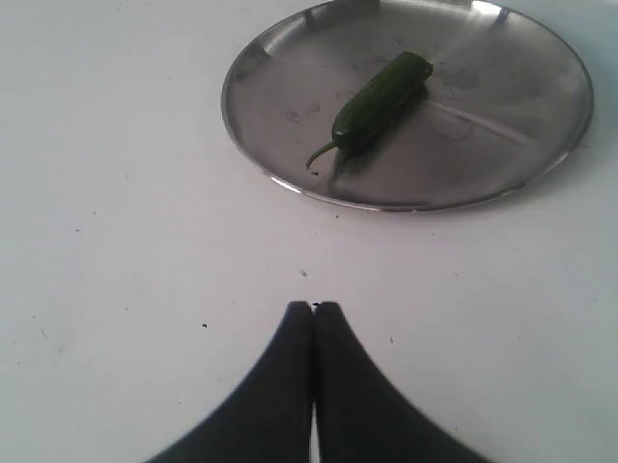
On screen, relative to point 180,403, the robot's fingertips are higher.
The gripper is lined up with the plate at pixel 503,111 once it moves 0.138 meters to the right and 0.018 meters up.
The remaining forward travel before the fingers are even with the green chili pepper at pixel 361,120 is 0.219 meters.
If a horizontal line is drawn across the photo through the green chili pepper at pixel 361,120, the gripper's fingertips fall below it.
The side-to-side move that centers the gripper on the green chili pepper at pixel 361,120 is 0.034 meters to the right.
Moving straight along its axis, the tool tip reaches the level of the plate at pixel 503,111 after 0.244 meters.
